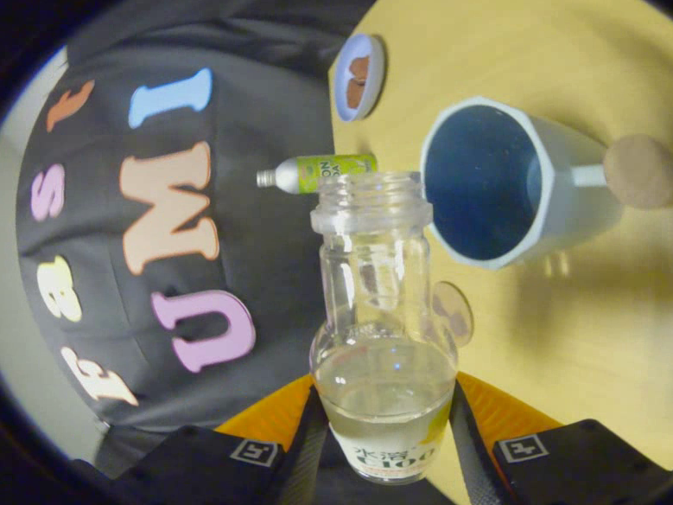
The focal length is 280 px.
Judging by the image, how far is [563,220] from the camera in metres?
0.077

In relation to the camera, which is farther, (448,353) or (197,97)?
(197,97)

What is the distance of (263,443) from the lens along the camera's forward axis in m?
0.071

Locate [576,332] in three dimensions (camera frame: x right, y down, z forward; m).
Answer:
(0.182, 0.071, 0.152)

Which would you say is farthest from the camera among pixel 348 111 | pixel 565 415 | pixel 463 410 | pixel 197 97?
pixel 197 97

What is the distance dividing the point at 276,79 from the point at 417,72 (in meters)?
0.588

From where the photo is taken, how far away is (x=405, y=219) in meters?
0.084

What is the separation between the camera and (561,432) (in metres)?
0.050

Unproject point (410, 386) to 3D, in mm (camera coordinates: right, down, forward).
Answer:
(25, 56, 90)

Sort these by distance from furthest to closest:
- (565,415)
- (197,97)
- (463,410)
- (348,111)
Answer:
(197,97), (348,111), (565,415), (463,410)

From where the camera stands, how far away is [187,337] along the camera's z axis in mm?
740

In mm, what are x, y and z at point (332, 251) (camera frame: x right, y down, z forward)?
(-1, 0, 91)

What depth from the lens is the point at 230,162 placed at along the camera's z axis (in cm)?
69.8

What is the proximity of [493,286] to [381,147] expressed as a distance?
0.284 metres

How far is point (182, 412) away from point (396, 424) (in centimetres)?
106.0

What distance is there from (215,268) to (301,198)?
322 millimetres

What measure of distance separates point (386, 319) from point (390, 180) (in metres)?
0.053

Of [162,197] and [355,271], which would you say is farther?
[162,197]

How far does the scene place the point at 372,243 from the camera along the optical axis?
8.6cm

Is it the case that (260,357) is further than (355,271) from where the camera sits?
Yes

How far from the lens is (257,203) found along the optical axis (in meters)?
0.735

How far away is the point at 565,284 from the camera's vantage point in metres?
0.161

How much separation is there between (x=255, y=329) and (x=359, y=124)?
67.2 centimetres
